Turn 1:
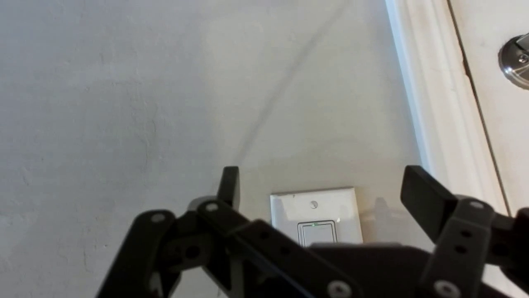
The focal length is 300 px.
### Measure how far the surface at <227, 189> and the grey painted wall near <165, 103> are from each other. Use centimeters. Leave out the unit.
22.9

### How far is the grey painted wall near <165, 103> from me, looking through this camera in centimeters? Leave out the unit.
32.9

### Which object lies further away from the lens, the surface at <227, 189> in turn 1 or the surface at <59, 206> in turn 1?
surface at <59, 206> in turn 1

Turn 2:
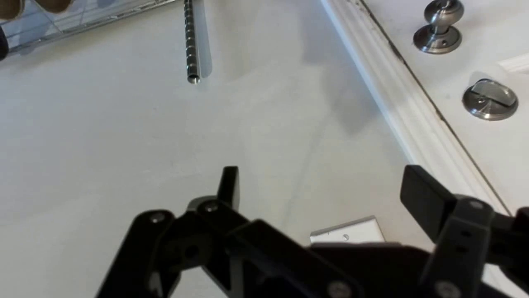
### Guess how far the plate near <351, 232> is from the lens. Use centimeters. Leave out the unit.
35.7

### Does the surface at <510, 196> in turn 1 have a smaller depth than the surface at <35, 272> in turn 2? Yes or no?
yes

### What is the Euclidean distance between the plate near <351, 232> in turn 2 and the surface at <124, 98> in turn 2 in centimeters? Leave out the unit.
48.9

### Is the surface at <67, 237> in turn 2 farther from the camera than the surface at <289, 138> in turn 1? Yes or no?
yes

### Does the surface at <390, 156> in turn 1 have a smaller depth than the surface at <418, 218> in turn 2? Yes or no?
no

